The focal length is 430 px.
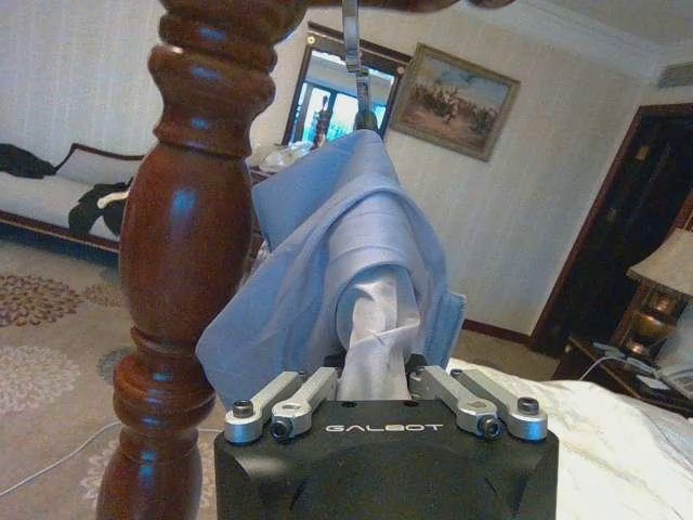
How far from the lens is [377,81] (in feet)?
9.922

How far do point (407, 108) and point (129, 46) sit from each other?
199.7cm

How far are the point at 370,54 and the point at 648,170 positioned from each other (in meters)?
2.252

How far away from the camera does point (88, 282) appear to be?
257.7 centimetres

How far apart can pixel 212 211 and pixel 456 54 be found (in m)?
3.285

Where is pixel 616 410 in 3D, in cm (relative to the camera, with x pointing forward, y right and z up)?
(152.5, 96.5, -52.0)

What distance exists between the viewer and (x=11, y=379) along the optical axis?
5.588ft

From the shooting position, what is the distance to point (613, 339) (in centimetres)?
278.7

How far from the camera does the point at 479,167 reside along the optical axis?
333.5 cm

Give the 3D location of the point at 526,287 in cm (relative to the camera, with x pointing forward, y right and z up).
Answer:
(368.6, 154.1, -19.1)

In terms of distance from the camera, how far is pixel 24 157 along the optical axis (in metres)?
2.982

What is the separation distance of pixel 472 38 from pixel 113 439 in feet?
10.590

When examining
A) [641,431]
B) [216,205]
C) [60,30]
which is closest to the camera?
[216,205]

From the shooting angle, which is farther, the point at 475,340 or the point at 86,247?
the point at 475,340

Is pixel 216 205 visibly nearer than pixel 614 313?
Yes

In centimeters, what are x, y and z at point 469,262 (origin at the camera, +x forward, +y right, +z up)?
(358.0, 101.2, 2.4)

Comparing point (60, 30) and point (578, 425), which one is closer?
point (578, 425)

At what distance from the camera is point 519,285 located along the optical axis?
144.65 inches

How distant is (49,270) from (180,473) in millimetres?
2813

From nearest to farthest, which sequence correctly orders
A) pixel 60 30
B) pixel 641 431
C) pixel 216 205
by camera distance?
pixel 216 205 → pixel 641 431 → pixel 60 30

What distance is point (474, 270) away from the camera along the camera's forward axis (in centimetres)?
360.5

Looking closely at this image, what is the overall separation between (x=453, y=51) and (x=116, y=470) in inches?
131.85

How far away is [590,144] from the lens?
3.341 m
